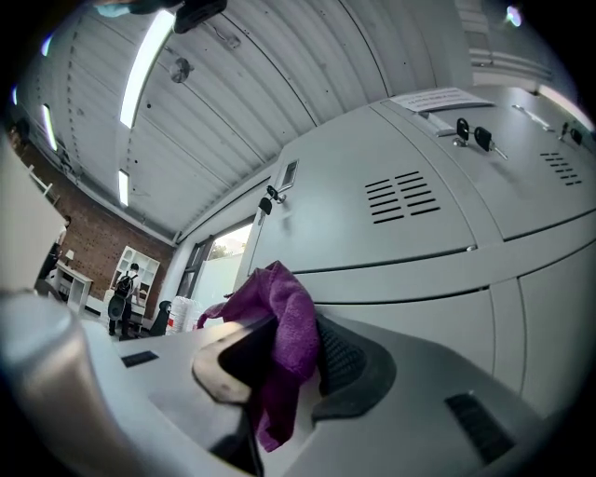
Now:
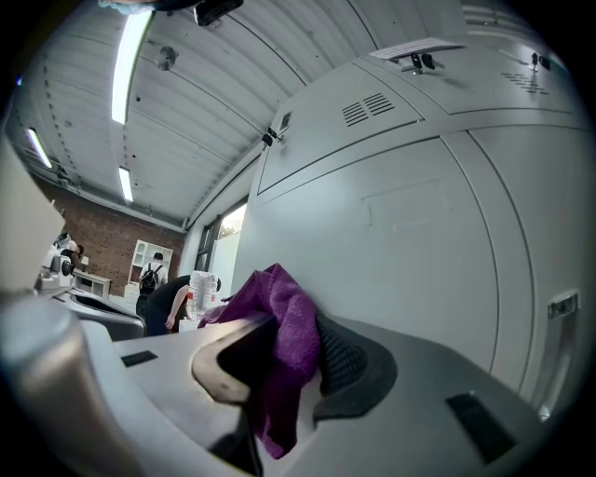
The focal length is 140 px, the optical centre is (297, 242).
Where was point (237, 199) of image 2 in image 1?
[231, 223]
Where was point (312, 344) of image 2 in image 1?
on the gripper
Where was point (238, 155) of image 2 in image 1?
[239, 180]
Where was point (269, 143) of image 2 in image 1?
[268, 210]
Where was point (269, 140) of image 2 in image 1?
[268, 204]
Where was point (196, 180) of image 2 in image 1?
[193, 197]
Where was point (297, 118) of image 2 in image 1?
[304, 173]
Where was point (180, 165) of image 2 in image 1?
[180, 180]
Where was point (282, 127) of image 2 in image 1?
[286, 181]
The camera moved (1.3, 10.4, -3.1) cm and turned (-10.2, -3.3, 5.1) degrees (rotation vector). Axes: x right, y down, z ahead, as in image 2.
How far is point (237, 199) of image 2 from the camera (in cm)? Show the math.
In image 1: (231, 223)
Lens distortion: small
With the camera's turn undone = (231, 223) rotated by (10.2, 3.3, -5.1) degrees = (236, 203)
Parallax in y = 203 - 199 = 4 px, too small to triangulate
Depth by eye ≈ 220.1 cm
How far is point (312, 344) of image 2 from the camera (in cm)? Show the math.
In image 1: it moves with the camera, so can't triangulate
Depth by eye ≈ 7.8 cm
